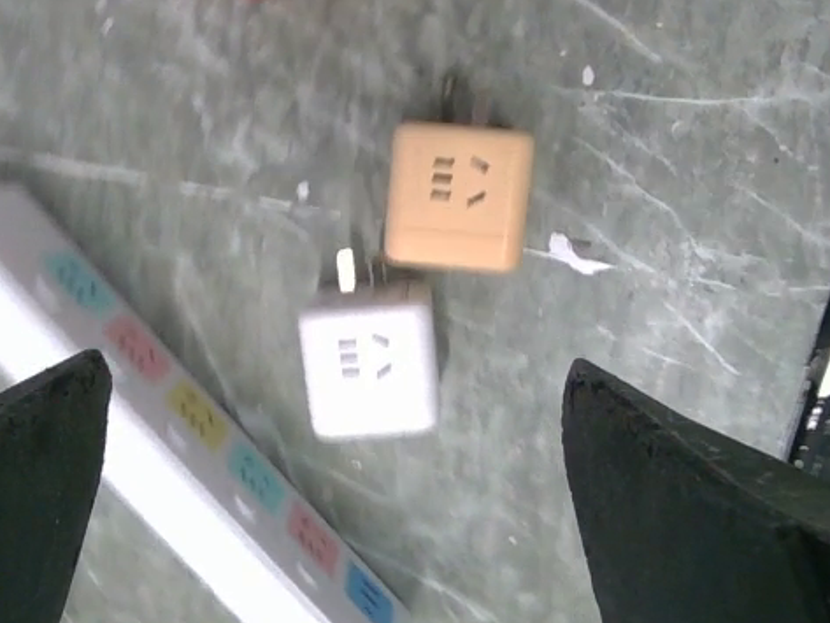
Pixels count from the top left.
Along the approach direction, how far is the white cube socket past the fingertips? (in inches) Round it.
~4 inches.
